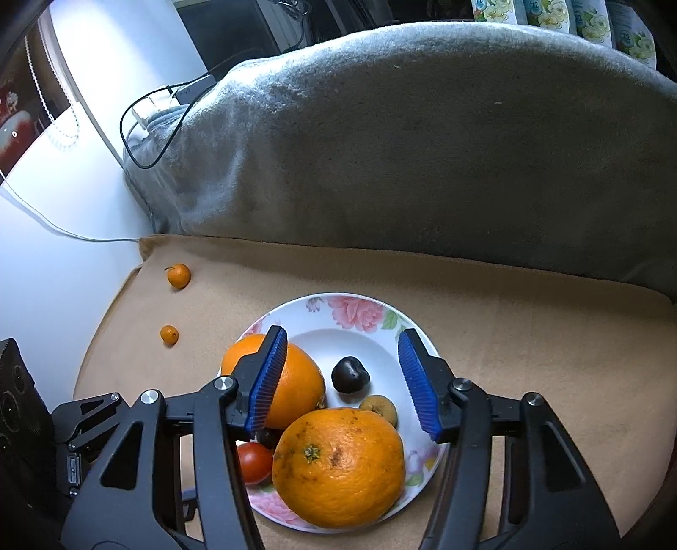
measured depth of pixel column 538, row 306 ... 15.6 cm
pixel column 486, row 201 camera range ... 14.8 cm
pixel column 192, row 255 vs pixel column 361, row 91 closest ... pixel column 361, row 91
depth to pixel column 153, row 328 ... 30.3 cm
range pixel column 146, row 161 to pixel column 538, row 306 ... 50.2 cm
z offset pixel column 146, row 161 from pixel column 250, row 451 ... 15.9 cm
